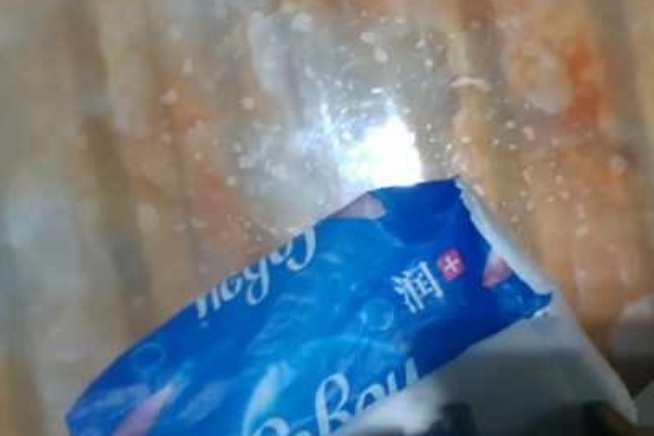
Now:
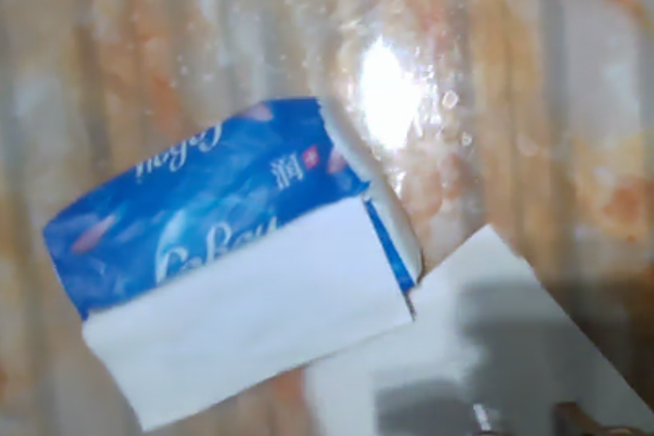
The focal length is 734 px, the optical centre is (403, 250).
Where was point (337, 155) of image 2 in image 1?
[497, 260]
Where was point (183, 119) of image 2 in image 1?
[249, 227]
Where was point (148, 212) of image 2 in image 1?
[224, 372]
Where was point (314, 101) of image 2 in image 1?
[452, 185]
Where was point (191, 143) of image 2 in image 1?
[273, 262]
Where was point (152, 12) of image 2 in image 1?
[195, 87]
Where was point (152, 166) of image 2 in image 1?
[219, 301]
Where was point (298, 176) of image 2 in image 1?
[436, 293]
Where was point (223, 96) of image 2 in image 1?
[303, 191]
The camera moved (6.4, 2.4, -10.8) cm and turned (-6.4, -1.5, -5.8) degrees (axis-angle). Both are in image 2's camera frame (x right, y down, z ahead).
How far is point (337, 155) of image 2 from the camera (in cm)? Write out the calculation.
Same point in image 1: (497, 260)
Lens distortion: small
Without the rotation = (497, 260) rotated by (6.4, 1.5, 5.8) degrees = (520, 188)
Shift in x = 520 - 337 = 183 px
Pixels from centre = 520 - 403 = 117 px
Depth = (focal length · move right - pixels from centre · move ahead) / shift = (734 · 6.4 - 117 · (-10.8)) / 183 = (4697.6 - (-1263.6)) / 183 = 5961.2 / 183 = 32.6 cm
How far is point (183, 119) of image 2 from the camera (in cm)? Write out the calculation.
Same point in image 1: (249, 227)
Lens distortion: small
Without the rotation = (249, 227) rotated by (6.4, 1.5, 5.8) degrees = (275, 130)
Shift in x = 275 - 183 = 92 px
Pixels from centre = 275 - 403 = -128 px
Depth = (focal length · move right - pixels from centre · move ahead) / shift = (734 · 6.4 - (-128) · (-10.8)) / 92 = (4697.6 - 1382.4) / 92 = 3315.2 / 92 = 36.0 cm
